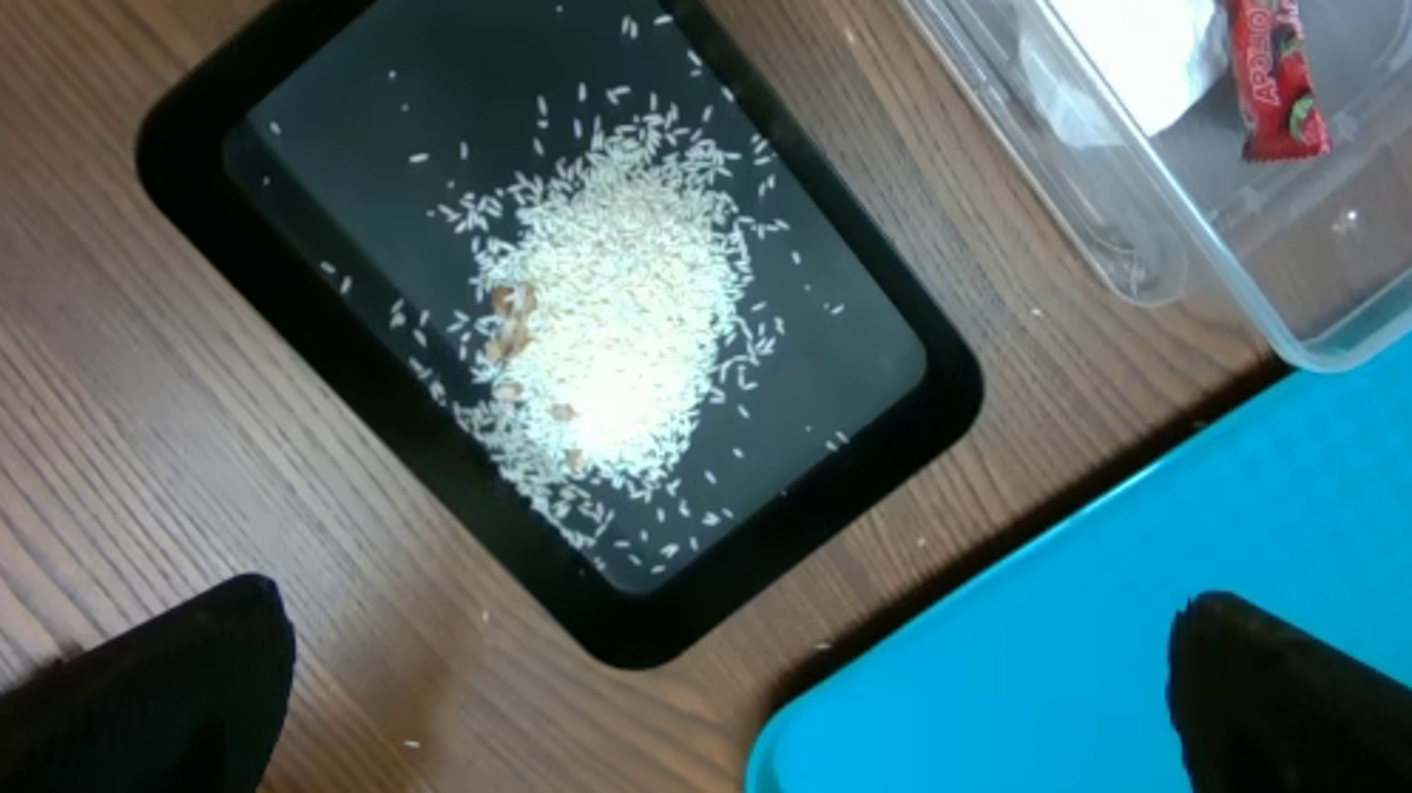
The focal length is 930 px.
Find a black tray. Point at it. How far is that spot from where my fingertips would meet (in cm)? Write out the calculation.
Where the fingertips would meet: pixel (730, 629), depth ≈ 9.5 cm
Black tray: pixel (453, 24), depth ≈ 34.2 cm
Ahead = object depth − fingertip depth = 34.2 − 9.5 = 24.7 cm
Right of the fingertips ≈ -10.5 cm
Down from the fingertips ≈ -13.7 cm
Distance = √(ahead² + right² + down²) = √(24.7² + (-10.5)² + (-13.7)²) = 30.1 cm
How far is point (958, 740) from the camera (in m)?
0.422
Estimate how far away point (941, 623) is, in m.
0.407
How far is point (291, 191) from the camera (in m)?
0.350
